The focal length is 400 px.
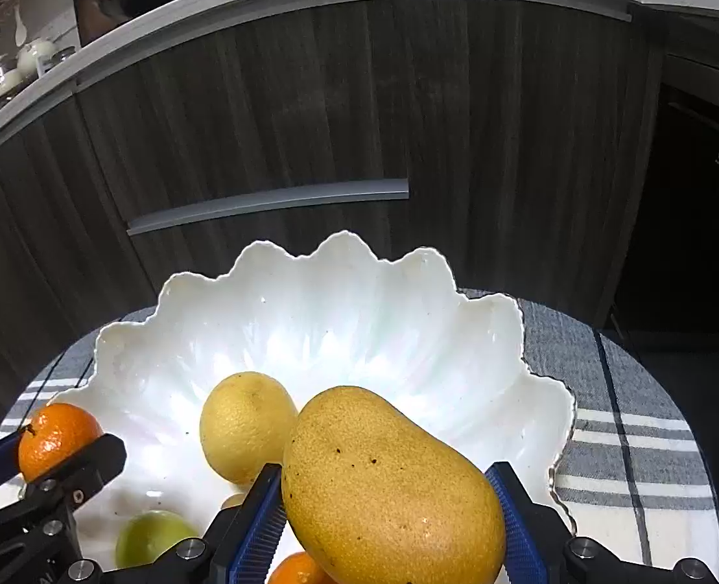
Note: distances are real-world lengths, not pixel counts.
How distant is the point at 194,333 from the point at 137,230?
633 mm

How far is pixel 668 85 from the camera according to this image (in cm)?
40.0

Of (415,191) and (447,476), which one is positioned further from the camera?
(415,191)

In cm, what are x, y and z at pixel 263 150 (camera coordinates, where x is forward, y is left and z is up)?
(64.2, 16.3, 24.7)

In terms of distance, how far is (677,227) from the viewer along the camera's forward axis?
17.55 inches

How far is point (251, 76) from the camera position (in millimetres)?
561

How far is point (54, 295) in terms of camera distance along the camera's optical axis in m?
0.895

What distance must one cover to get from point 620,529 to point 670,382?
1.832 feet

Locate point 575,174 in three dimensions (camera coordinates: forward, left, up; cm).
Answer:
(58.8, -35.6, 21.5)

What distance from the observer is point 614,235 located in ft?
2.094

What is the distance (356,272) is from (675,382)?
0.637m

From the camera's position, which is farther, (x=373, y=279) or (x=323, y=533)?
(x=373, y=279)

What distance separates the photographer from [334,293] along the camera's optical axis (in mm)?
266

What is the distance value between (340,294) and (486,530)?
0.660ft

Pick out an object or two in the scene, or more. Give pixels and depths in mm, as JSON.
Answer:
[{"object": "yellow mango", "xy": [390, 502], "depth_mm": 81}, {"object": "checked grey-and-white cloth", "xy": [633, 457], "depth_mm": 180}, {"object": "white scalloped bowl", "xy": [316, 295], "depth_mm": 269}, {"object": "tangerine", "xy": [53, 437], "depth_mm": 121}, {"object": "green fruit", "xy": [150, 535], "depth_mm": 136}, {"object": "yellow lemon", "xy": [244, 428], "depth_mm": 175}]

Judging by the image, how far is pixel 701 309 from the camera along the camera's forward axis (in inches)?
19.64

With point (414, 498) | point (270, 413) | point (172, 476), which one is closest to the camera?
point (414, 498)

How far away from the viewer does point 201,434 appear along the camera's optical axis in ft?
0.600
